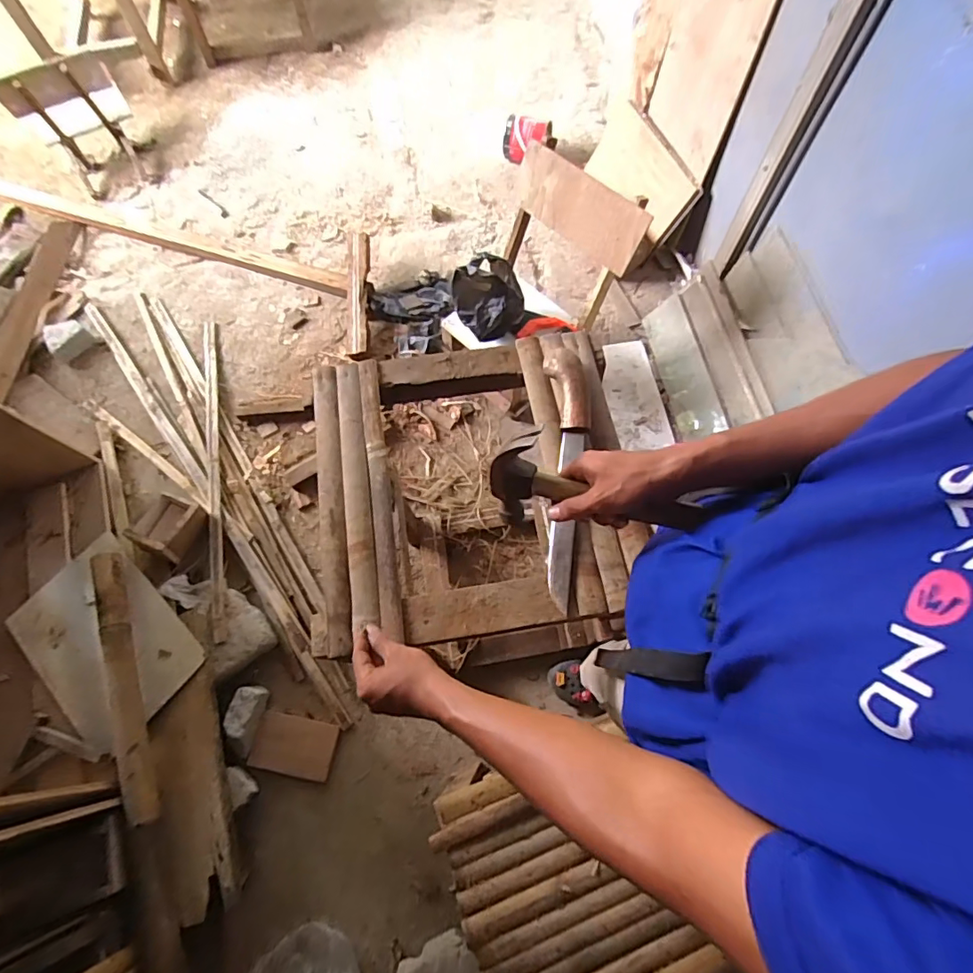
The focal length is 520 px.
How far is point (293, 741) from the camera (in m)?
1.284
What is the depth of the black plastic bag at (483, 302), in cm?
135.9
